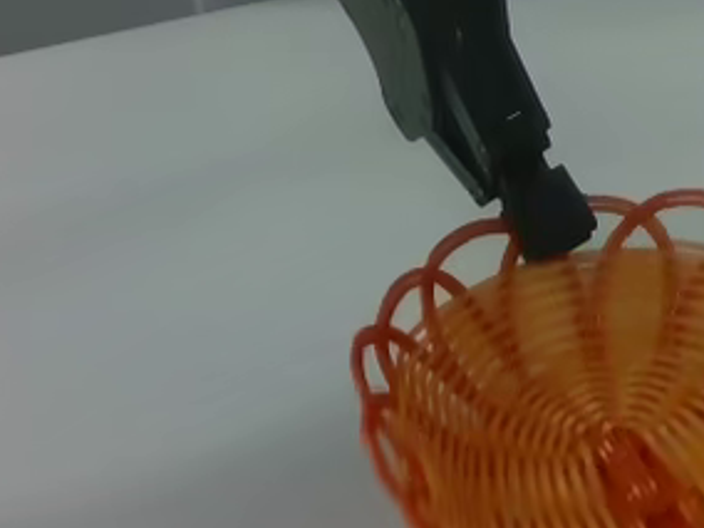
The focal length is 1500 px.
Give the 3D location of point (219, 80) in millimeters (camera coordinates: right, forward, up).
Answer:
(-60, 706, 85)

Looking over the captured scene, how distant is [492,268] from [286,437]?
9.8cm

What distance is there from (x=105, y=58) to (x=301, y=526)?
17.99 inches

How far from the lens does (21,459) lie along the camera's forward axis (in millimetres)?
418

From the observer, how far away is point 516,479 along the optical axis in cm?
34.1

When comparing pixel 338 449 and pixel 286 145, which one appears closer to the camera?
pixel 338 449

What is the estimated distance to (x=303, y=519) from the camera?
1.201 ft

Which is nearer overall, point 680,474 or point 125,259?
point 680,474

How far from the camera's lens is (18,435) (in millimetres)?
430

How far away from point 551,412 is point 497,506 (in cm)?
3.5

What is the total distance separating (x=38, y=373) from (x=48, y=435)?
41 mm

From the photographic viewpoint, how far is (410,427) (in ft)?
1.10

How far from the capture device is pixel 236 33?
77.4 cm

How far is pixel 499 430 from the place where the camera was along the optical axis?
35.3 centimetres

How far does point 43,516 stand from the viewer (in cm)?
39.0

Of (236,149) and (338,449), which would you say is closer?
(338,449)

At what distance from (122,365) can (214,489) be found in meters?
0.08

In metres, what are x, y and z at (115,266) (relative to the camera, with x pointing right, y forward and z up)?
(-0.080, 0.527, -0.001)

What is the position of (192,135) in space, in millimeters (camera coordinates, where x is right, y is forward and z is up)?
(-66, 641, 54)

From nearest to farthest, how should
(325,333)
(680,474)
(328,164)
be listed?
(680,474)
(325,333)
(328,164)

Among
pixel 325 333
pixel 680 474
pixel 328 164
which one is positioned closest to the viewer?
pixel 680 474

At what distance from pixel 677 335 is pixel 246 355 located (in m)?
0.14

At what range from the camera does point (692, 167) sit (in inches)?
20.38
